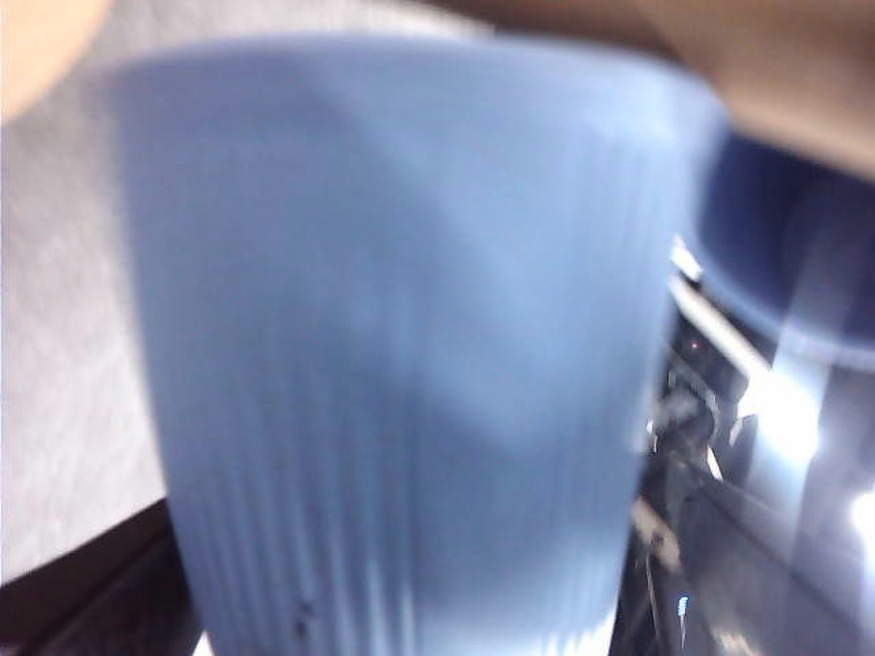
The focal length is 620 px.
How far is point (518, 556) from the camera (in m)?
0.081
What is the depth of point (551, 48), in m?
0.082
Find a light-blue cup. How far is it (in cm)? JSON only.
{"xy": [399, 239], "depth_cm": 6.7}
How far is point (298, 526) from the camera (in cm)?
7.6
